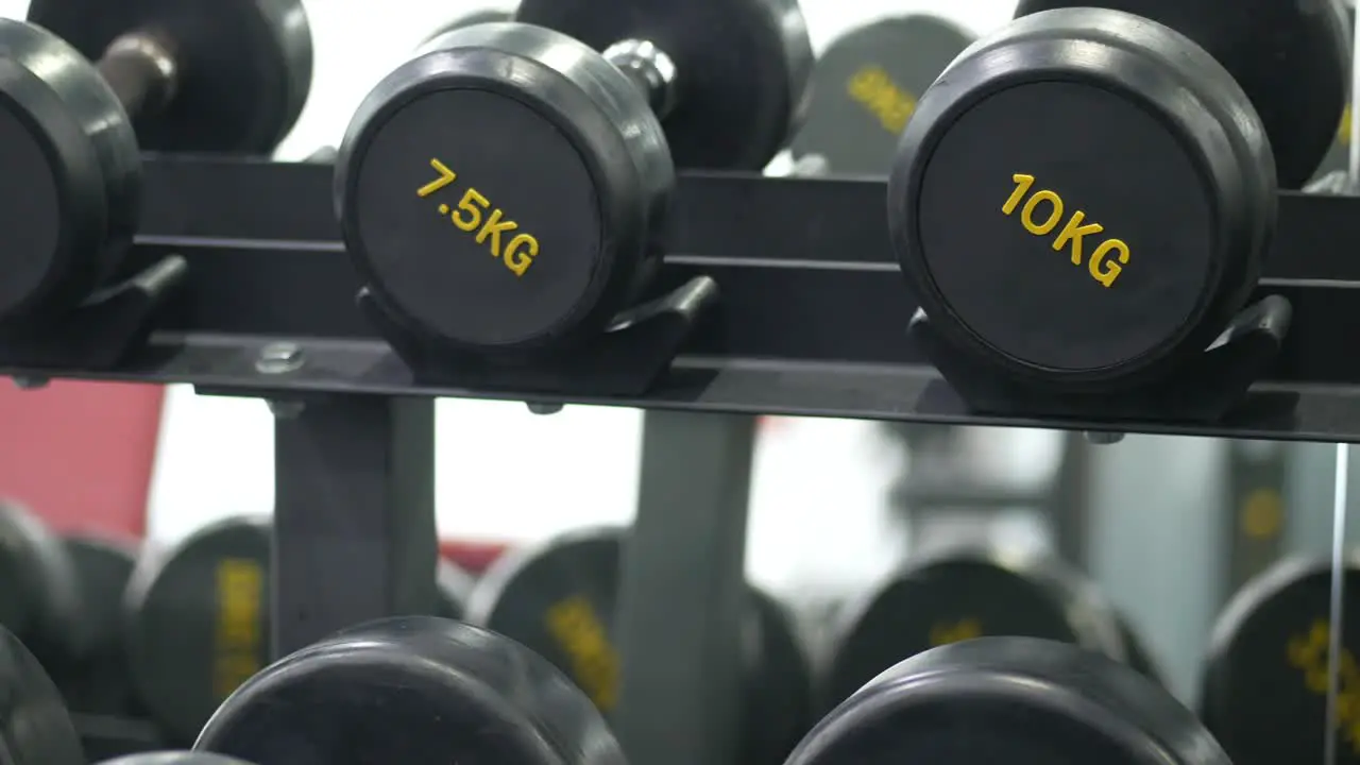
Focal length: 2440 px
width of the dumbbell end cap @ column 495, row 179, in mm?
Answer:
About 128 millimeters
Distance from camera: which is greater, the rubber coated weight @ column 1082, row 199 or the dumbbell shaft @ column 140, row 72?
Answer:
The dumbbell shaft
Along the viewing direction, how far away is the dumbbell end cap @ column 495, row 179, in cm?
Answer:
About 95.2 centimeters
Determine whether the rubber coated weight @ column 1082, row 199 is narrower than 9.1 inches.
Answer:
Yes
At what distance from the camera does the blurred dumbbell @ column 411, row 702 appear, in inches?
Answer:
About 36.9 inches
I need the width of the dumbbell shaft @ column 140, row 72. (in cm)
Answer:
About 3.3 centimeters
